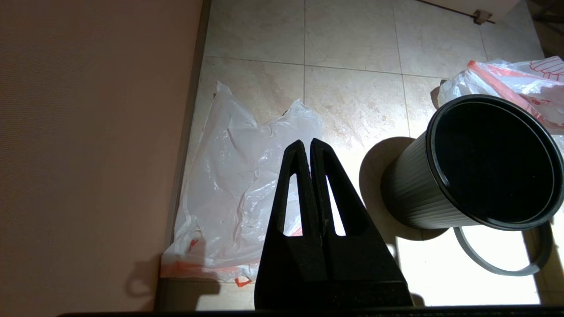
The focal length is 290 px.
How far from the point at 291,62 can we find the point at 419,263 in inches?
25.42

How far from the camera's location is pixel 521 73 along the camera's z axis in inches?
30.50

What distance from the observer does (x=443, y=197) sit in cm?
48.9

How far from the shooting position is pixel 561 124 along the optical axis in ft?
2.310

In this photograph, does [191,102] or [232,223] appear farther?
[191,102]

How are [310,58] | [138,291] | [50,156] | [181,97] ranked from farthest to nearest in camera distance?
[310,58], [181,97], [138,291], [50,156]

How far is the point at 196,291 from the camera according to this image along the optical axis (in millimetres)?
630

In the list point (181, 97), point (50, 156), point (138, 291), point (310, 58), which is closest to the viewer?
point (50, 156)

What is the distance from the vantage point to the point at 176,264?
0.553 metres

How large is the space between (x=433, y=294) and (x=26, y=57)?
826 millimetres

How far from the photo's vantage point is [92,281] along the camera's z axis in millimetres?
314

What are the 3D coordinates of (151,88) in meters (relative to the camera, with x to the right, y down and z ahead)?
(-0.197, -0.116, 0.443)

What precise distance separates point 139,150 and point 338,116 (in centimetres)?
55.5

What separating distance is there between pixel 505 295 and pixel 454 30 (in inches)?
32.57

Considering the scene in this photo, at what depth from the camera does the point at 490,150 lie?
2.025 feet

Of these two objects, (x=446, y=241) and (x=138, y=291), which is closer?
(x=138, y=291)

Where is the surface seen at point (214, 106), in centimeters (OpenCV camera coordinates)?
(-14.1, -12.4, 62.3)

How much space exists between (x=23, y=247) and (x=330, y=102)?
28.87 inches

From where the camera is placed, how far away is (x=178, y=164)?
611 mm

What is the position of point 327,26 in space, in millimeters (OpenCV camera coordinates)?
(152, -443, 922)

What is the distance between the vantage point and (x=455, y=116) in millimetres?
590

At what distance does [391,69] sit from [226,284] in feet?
2.526

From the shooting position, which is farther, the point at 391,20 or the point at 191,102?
the point at 391,20
